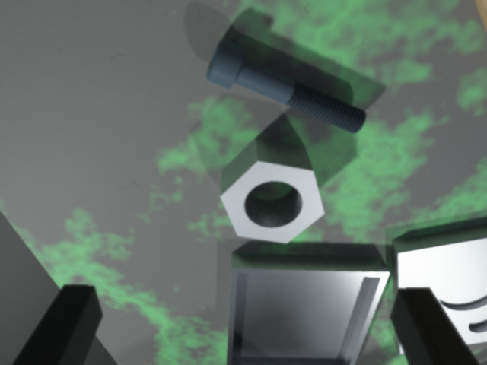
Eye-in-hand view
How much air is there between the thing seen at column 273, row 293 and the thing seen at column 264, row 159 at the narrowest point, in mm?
26 millimeters.
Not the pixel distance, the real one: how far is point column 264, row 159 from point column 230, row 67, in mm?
37 millimeters.
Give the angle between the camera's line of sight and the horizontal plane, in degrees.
57°.
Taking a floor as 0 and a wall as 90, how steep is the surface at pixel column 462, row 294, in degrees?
0°.
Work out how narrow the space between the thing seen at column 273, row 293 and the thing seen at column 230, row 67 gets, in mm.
75 millimeters.
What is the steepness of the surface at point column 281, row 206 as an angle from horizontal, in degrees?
90°.
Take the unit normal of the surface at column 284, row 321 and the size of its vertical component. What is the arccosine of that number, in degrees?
0°.
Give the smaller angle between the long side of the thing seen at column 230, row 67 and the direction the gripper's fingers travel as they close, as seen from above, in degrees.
24°.
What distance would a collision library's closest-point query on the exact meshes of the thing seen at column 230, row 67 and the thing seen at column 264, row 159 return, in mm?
16 millimeters.
